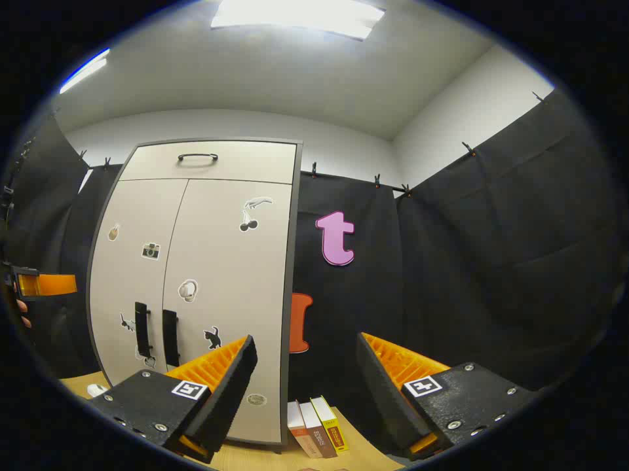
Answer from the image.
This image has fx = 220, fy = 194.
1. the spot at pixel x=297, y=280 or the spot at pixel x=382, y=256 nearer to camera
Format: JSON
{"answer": "spot at pixel x=297, y=280"}
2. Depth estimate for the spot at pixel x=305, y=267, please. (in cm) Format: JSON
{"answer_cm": 89}
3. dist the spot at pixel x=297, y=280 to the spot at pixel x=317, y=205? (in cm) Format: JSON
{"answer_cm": 42}
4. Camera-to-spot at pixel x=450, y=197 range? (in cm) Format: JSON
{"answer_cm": 87}
